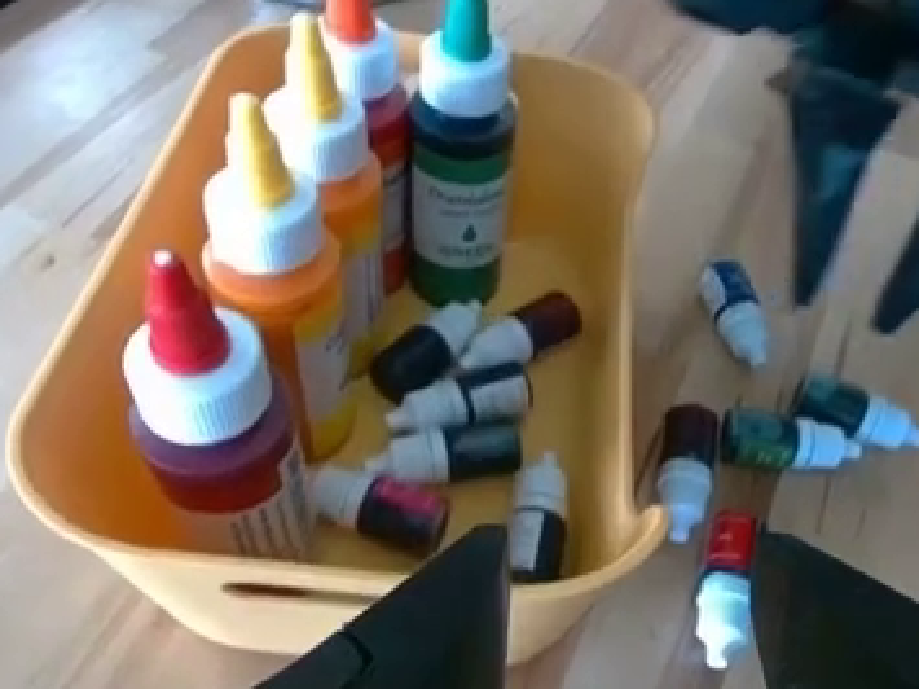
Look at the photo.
Q1. In which direction and by how much should the end effector translate sideways to align with the orange tray located at 594,187?
A1. 2 millimeters left or so.

Q2. Looking down the gripper's axis, how far ahead of the tips is the orange tray located at 594,187?
A2. Approx. 229 millimeters.

